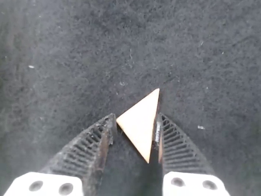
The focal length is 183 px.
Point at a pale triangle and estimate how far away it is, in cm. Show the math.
Position in the image: (140, 122)
Endpoints: (116, 120), (153, 125)
Apparent size = √((153 − 116)² + (125 − 120)²) = 37 px
Actual size ≈ 2.5 cm
Depth = focal length × actual size / apparent size = 183 × 2.5 / 37 = 12.4 cm
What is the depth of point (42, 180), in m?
0.074
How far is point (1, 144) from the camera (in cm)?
12.4
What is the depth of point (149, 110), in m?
0.121
